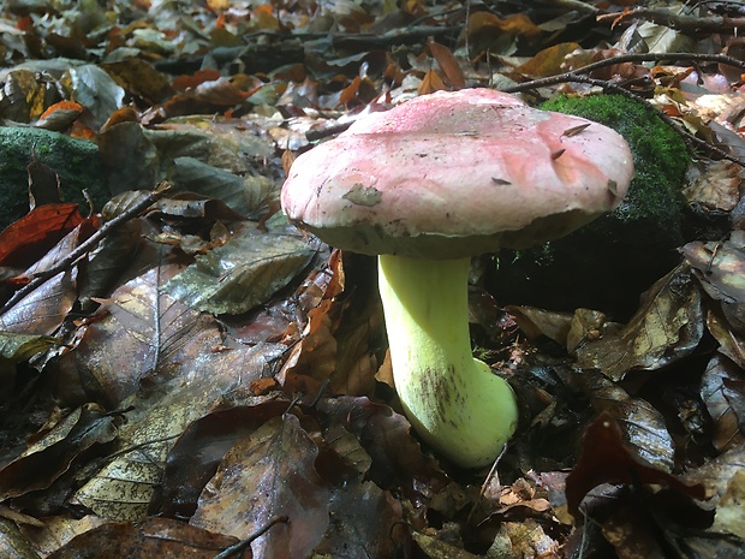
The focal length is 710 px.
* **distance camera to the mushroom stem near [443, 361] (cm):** 25.2
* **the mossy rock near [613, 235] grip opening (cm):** 9.3
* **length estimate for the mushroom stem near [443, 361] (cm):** 7.9
